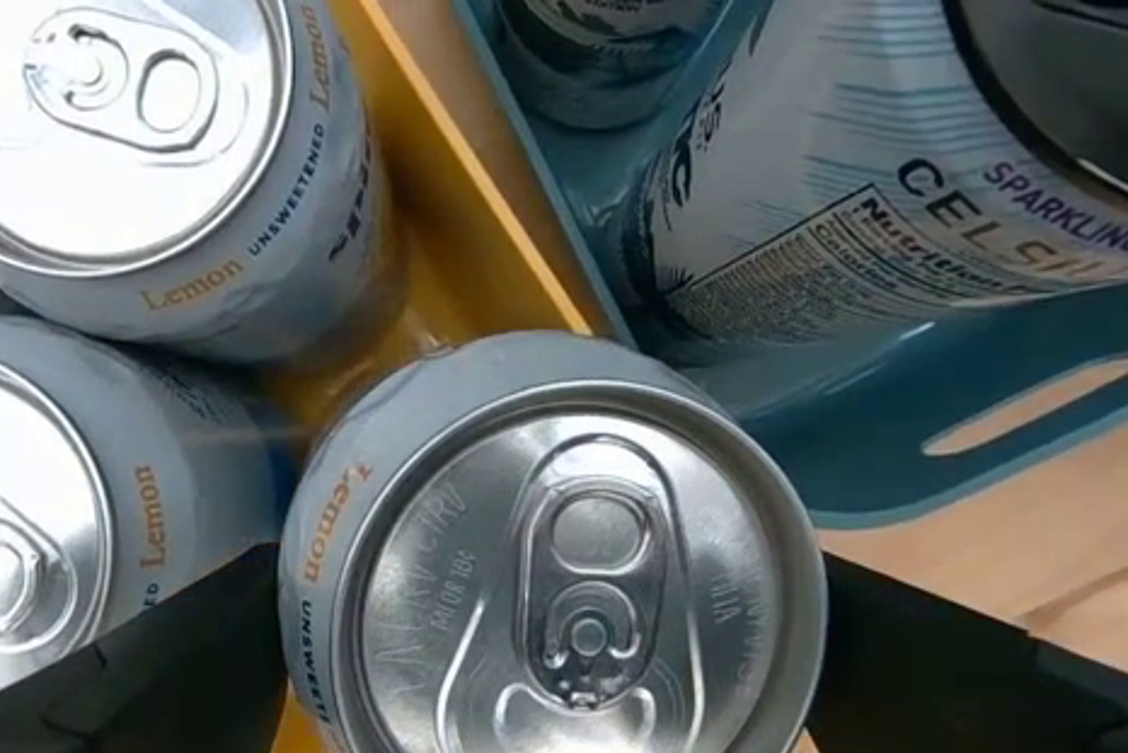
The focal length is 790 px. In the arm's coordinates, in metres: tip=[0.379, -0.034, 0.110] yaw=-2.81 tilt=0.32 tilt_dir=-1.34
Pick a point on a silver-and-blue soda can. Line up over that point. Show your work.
Silver-and-blue soda can: pixel (942, 156)
Where the gripper would land: (529, 580)
Offset right in the picture ~ 0.036 m
Offset up in the picture ~ 0.048 m
Picture right, in the arm's axes = (cos(yaw), sin(yaw)) = (cos(-2.81), sin(-2.81)) = (-0.946, -0.326)
Picture up, in the arm's axes = (-sin(yaw), cos(yaw)) = (0.326, -0.946)
Move = offset right * picture right + offset up * picture up = 0.036 * (-0.946, -0.326) + 0.048 * (0.326, -0.946) = (-0.018, -0.057) m
Target = tip + move = (0.379, -0.034) + (-0.018, -0.057) = (0.361, -0.091) m
Length of the move = sqrt((-0.018)**2 + (-0.057)**2) = 0.060 m
Already lined up (within 0.02 m)? 0.060 >= 0.02, so no
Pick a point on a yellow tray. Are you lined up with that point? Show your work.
Yellow tray: pixel (495, 267)
Where the gripper would land: (529, 580)
Offset right in the picture ~ -0.001 m
Offset up in the picture ~ 0.054 m
Picture right, in the arm's axes = (cos(yaw), sin(yaw)) = (cos(-2.81), sin(-2.81)) = (-0.946, -0.326)
Picture up, in the arm's axes = (-sin(yaw), cos(yaw)) = (0.326, -0.946)
Move = offset right * picture right + offset up * picture up = -0.001 * (-0.946, -0.326) + 0.054 * (0.326, -0.946) = (0.019, -0.051) m
Target = tip + move = (0.379, -0.034) + (0.019, -0.051) = (0.398, -0.085) m
Length of the move = sqrt(0.019**2 + (-0.051)**2) = 0.054 m
Lined up (within 0.02 m)? 0.054 >= 0.02, so no
